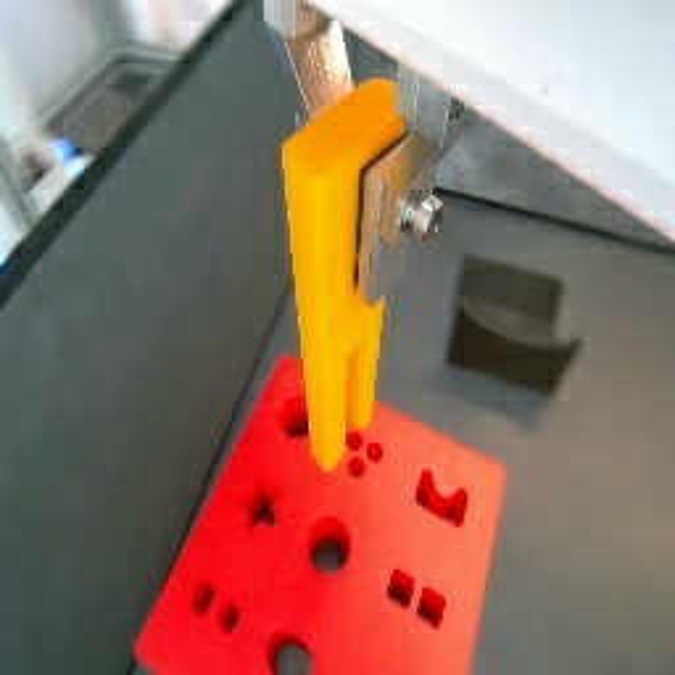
Input: From the camera's point of view, is the yellow-orange bar or the dark notched bracket farther away?
Options: the yellow-orange bar | the dark notched bracket
Output: the dark notched bracket
Input: What's the grasp width for the dark notched bracket?
Options: 0.119 meters | 0.220 meters
Output: 0.119 meters
